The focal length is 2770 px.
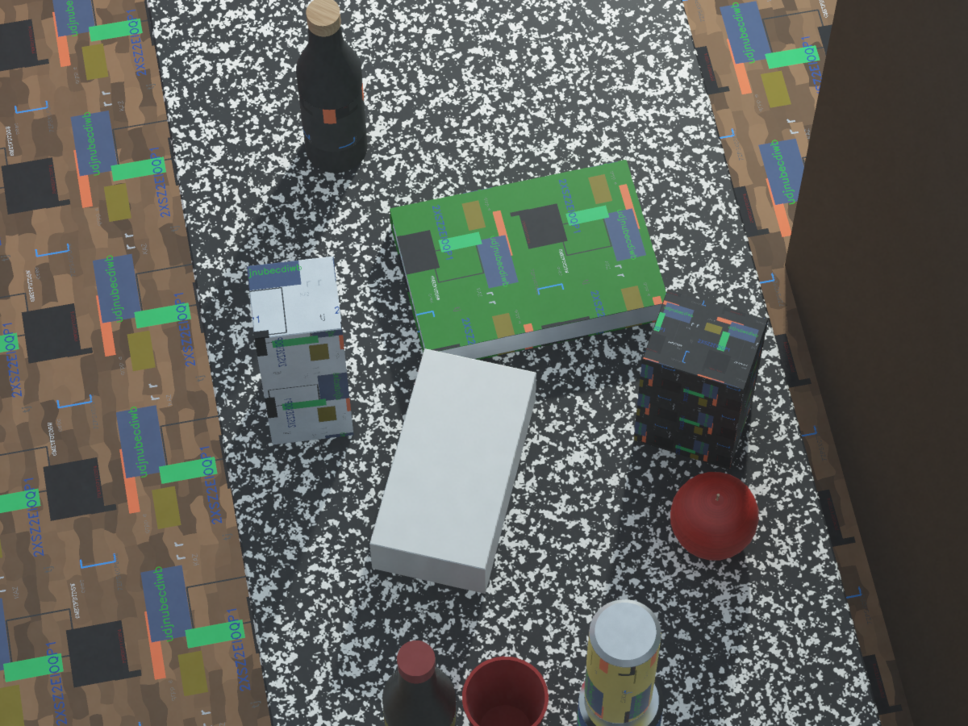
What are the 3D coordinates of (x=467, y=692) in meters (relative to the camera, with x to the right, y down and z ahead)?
(-0.014, 0.276, 2.324)

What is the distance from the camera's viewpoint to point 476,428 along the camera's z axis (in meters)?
2.459

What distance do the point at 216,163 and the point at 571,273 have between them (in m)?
0.366

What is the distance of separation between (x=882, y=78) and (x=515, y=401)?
669 millimetres

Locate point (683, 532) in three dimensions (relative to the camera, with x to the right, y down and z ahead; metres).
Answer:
(0.175, 0.148, 2.421)

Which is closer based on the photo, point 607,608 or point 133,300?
point 607,608

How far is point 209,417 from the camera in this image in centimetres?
349.5

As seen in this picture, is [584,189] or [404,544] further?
[584,189]

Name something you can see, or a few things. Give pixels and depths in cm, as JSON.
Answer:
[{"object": "bottle", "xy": [331, 93], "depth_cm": 251.6}]

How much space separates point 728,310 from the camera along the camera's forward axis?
2.388m

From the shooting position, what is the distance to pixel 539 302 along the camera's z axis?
2.540 metres

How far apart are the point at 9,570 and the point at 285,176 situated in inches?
37.87

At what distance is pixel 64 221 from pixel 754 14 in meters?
0.970

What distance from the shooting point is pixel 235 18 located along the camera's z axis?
2.721 metres

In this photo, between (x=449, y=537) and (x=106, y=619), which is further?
(x=106, y=619)

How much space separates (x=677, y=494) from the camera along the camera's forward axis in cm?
243.9

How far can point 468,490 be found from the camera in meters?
2.432

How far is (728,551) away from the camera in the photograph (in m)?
2.422
